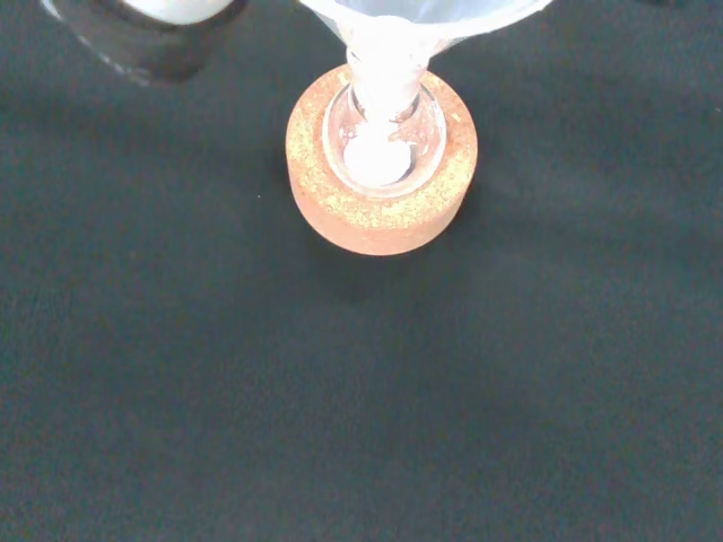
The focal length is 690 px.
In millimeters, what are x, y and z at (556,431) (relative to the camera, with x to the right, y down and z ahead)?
(76, 64, 275)

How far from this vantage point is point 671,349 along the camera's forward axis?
0.288 metres

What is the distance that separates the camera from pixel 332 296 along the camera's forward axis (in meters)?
0.288

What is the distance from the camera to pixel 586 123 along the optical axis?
31.9 cm

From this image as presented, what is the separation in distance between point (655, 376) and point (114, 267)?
0.227m

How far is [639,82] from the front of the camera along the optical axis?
0.327 metres

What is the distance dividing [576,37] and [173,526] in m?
0.280

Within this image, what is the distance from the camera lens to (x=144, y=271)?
0.944 feet

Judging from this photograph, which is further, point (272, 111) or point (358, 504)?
point (272, 111)

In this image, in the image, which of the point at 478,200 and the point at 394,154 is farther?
the point at 478,200

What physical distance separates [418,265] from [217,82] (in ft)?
0.411

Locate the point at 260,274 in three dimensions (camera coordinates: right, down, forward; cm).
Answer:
(-4.4, 0.1, 29.0)

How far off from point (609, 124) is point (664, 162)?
0.030m

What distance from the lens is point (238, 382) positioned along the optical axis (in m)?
0.275

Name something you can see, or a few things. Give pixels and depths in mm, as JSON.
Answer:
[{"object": "round-bottom flask", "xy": [384, 136], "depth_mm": 264}]

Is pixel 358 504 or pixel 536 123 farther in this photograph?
pixel 536 123

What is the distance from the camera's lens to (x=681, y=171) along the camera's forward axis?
0.314m

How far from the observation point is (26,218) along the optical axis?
29.3cm
